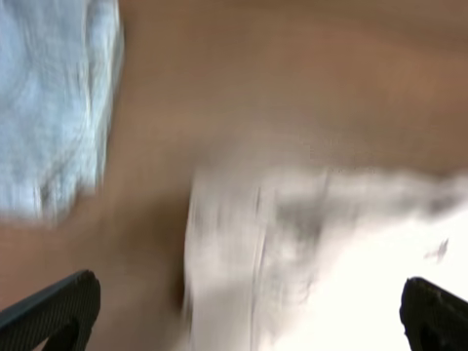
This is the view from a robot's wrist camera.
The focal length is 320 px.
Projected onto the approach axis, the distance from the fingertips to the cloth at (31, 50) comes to 20.5 cm.
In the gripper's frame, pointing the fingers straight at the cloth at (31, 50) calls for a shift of 18.2 cm left and 5.2 cm up.
